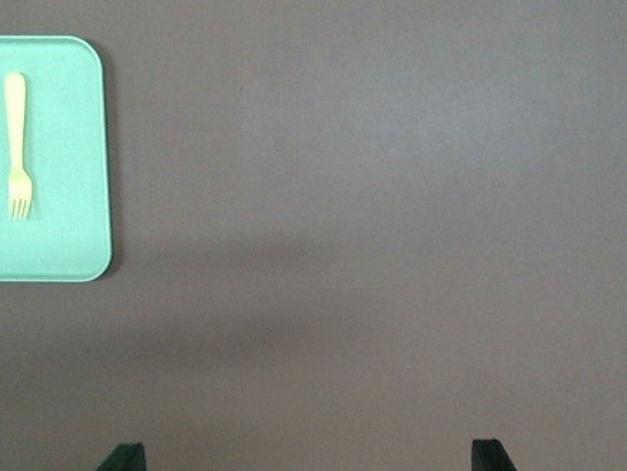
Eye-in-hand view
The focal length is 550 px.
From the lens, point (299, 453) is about 65.4 cm away.
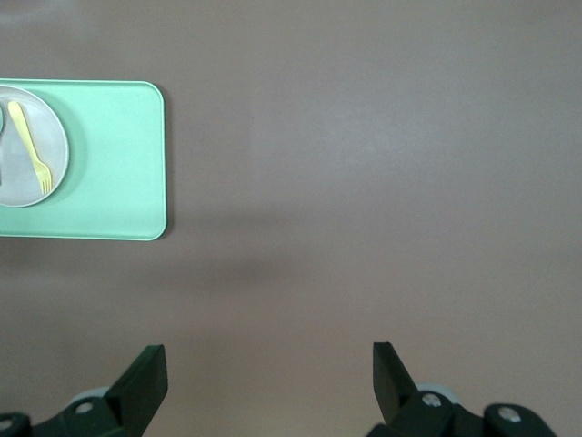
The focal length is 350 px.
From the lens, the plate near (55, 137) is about 59.3 cm away.
